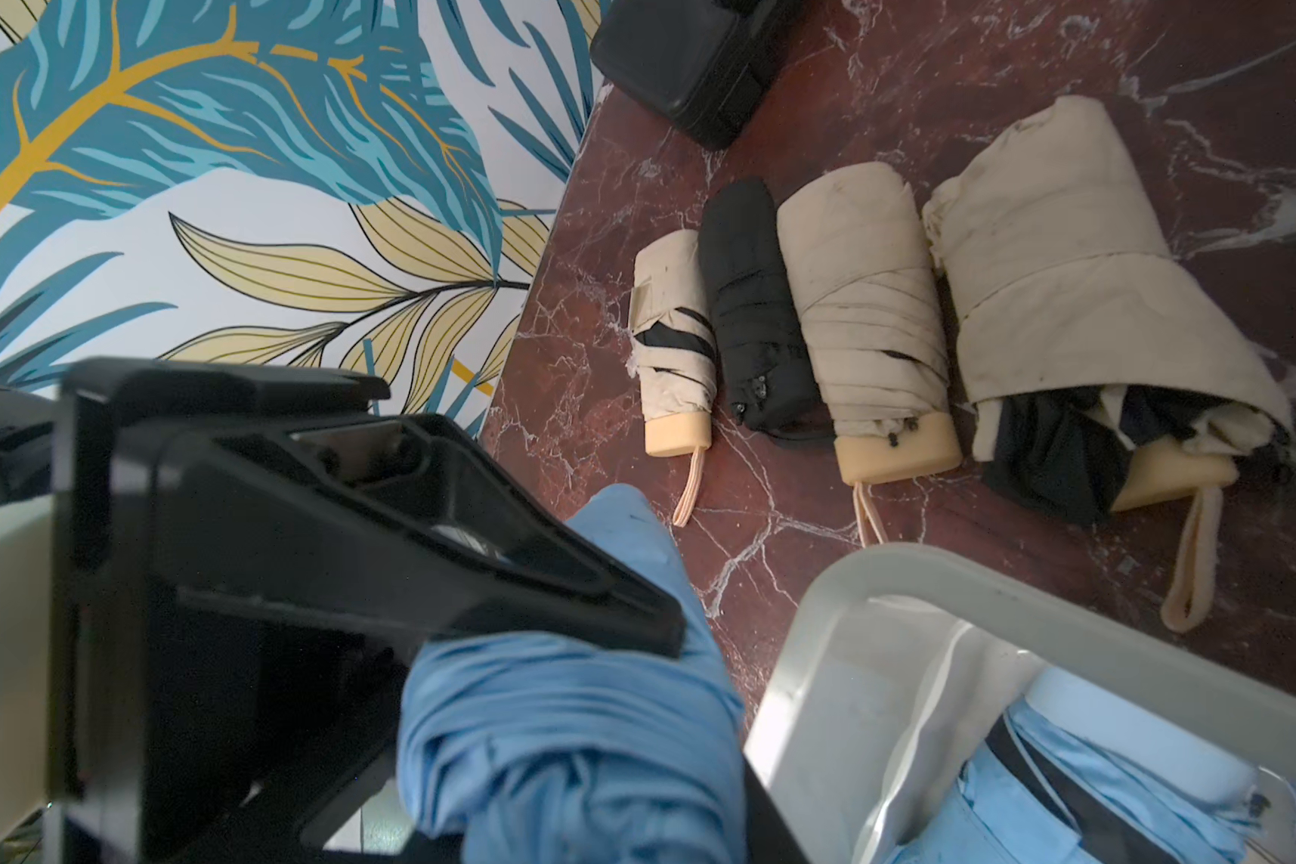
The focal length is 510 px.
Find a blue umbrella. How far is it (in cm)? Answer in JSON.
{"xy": [572, 744], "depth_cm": 6.3}
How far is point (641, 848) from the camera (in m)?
0.063
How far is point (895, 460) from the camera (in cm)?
25.1
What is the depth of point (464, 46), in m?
0.560
